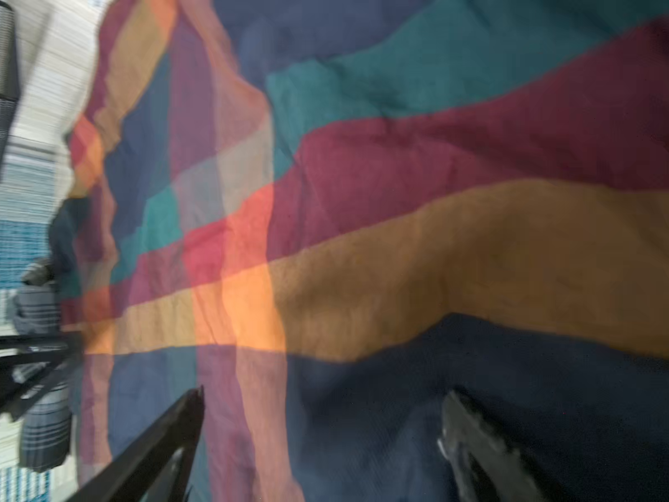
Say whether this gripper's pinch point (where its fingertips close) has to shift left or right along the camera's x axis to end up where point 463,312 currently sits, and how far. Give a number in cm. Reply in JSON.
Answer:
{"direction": "right", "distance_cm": 4.7}

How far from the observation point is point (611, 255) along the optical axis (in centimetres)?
7.5

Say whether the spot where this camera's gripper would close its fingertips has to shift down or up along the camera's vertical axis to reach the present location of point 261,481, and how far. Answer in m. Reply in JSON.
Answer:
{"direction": "down", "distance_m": 0.056}

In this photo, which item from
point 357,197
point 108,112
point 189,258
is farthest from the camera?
point 108,112

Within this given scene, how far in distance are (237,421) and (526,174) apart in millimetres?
166

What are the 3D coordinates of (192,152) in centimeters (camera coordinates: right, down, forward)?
(-8.8, -5.7, 16.9)

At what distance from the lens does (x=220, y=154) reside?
0.15 metres

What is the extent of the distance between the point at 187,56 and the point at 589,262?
22.0 cm

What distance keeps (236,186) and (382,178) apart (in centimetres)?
8.3

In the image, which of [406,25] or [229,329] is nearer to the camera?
[406,25]

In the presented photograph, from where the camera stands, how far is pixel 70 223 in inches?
14.12

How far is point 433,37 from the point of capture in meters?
0.09

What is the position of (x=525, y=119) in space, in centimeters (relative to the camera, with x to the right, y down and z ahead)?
(5.4, -3.5, 8.2)

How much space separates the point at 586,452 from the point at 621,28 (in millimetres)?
100

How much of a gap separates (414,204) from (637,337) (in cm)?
6.4

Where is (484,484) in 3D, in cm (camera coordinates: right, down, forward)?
(4.2, 6.1, 8.1)

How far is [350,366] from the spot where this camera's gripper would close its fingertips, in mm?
21

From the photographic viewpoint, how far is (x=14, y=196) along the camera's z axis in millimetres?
600

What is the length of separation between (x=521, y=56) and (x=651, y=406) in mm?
90

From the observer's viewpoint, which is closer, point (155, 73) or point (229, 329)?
point (229, 329)

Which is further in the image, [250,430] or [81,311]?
[81,311]

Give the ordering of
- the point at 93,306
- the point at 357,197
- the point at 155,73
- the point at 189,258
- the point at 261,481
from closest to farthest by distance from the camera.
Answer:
1. the point at 357,197
2. the point at 261,481
3. the point at 189,258
4. the point at 155,73
5. the point at 93,306

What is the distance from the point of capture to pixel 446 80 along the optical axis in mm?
90

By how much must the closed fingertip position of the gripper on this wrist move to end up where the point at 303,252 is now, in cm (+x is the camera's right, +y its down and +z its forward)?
(-0.9, -4.9, 2.5)

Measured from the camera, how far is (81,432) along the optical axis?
320 millimetres

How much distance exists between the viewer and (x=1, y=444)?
525 millimetres

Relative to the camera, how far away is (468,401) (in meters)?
0.09
